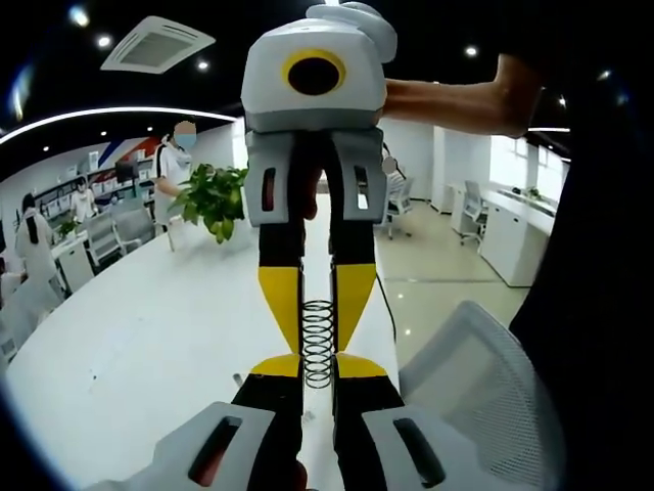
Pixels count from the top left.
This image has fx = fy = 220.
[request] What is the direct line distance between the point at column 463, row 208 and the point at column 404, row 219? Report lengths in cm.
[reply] Roughly 123.2 centimeters.
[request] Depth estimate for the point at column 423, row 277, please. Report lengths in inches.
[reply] Roughly 77.8 inches.
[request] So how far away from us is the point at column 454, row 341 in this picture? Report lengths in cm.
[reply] Roughly 23.6 centimeters.
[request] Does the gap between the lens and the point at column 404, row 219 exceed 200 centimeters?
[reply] Yes.
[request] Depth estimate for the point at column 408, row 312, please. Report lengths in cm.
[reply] Roughly 155.5 centimeters.
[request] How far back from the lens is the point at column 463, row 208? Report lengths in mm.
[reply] Roughly 2689 millimeters.
